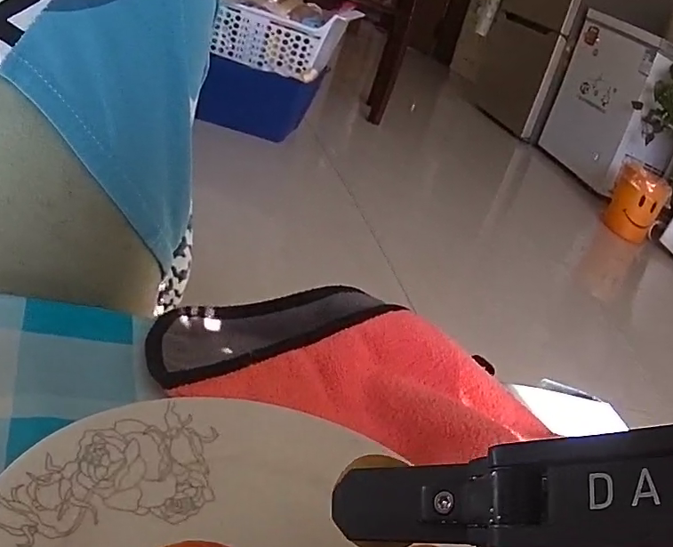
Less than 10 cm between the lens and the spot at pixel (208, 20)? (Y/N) N
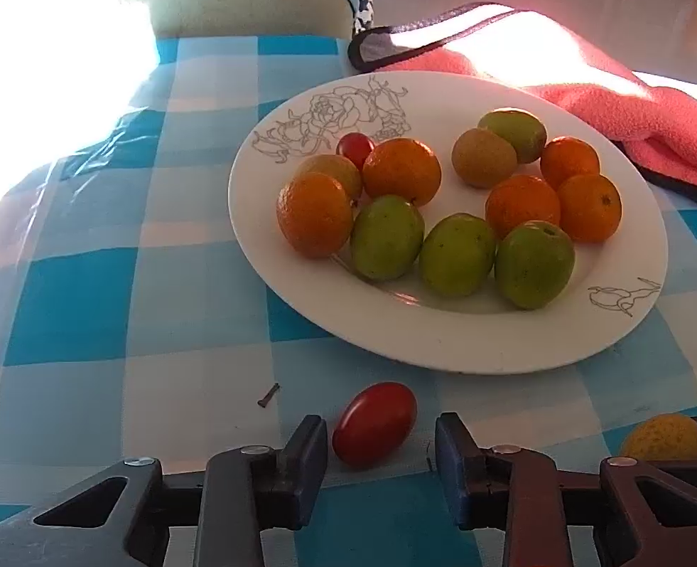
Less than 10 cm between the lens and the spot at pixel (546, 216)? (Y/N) N
